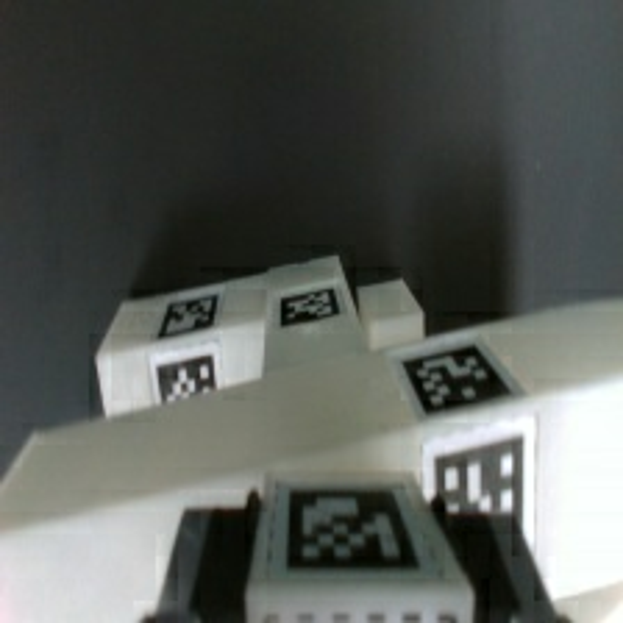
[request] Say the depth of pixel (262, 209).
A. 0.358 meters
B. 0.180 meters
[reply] B
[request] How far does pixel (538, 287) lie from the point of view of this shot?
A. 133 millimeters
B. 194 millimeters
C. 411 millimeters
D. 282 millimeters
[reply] B
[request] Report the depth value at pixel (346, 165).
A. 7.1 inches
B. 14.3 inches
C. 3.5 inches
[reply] A
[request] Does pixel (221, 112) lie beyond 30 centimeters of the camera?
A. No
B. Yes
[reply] A
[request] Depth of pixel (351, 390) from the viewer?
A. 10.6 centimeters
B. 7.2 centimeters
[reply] A
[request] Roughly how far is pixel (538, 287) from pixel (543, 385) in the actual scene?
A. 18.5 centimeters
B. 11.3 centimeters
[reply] B
